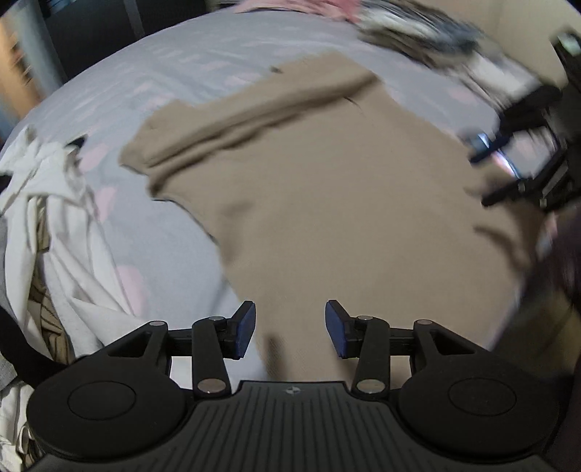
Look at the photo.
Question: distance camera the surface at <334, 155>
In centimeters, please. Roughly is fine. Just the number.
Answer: 30

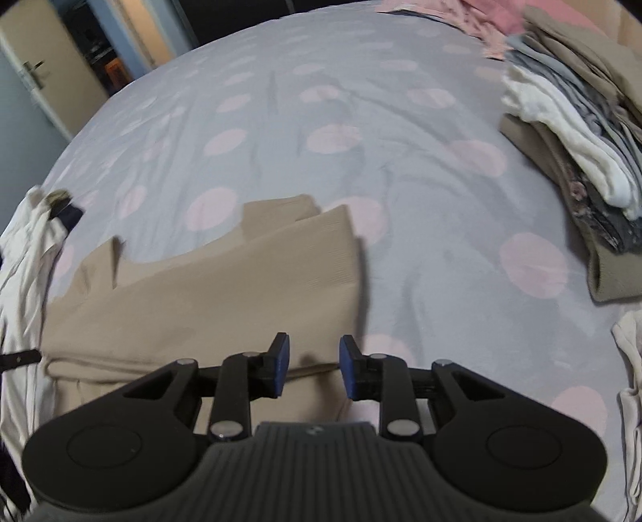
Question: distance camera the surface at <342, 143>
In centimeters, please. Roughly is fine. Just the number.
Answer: 35

